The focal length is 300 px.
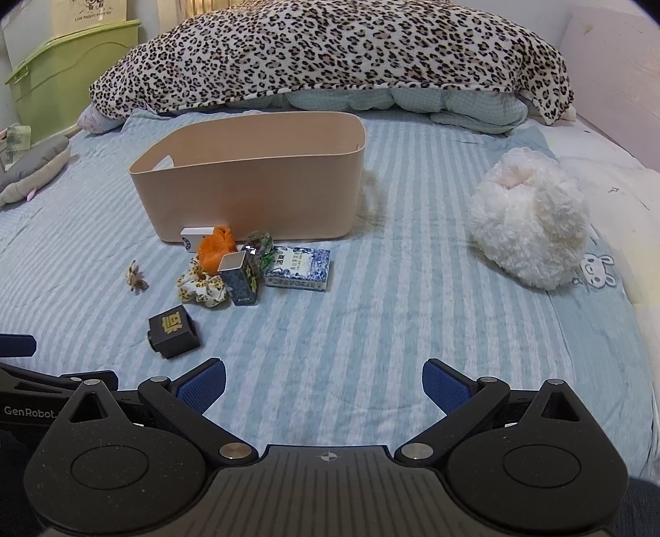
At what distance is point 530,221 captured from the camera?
29.2 cm

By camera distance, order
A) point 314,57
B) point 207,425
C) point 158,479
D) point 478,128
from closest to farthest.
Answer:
point 158,479, point 207,425, point 314,57, point 478,128

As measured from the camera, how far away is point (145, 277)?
335 millimetres

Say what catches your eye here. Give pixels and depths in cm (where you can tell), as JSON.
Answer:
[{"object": "leopard-print blanket", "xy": [330, 58], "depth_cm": 61.5}, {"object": "fluffy white plush", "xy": [530, 219], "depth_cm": 29.2}, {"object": "blue-and-white box", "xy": [299, 269], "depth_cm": 31.3}, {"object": "green plastic container", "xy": [62, 83]}, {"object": "beige storage bin", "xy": [256, 194], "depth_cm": 31.6}]

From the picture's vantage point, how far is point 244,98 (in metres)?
0.731

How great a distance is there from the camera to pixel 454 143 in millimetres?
613

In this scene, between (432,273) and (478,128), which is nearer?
(432,273)

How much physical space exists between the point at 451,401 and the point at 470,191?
46.0cm

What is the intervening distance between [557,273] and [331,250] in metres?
0.276

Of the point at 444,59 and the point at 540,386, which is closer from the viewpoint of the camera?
the point at 540,386

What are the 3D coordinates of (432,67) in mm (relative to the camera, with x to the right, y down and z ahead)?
(254, -547, 581)

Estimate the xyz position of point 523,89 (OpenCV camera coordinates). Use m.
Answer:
(0.540, -0.555, 0.589)

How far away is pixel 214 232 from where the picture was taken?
0.322 meters

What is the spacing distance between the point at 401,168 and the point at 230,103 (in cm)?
58.5

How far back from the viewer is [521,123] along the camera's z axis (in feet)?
2.128

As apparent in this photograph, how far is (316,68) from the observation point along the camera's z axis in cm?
64.3

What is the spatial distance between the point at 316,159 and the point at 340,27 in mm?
591

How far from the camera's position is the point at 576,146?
534 mm
